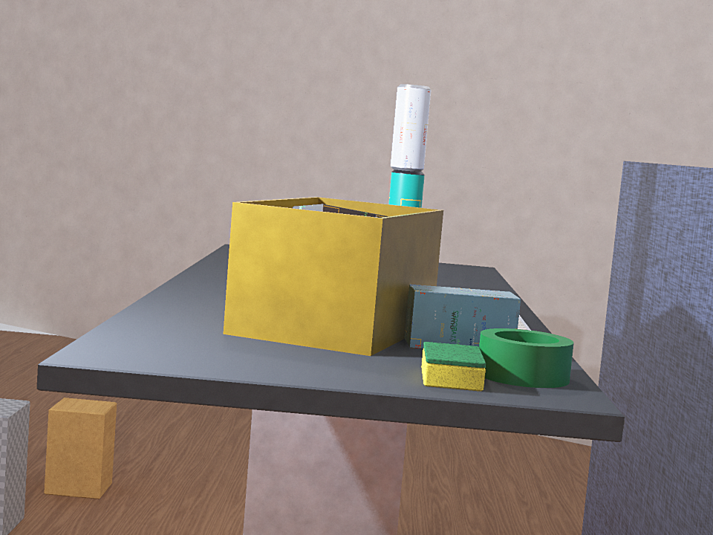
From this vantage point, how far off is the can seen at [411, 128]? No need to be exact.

1.7 m.

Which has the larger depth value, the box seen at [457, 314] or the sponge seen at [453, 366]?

The box.

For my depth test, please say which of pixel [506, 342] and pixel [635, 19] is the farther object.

Pixel [635, 19].

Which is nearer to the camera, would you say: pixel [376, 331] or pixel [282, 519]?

Pixel [376, 331].

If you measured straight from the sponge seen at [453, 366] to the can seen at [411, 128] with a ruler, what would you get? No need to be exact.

0.6 m.

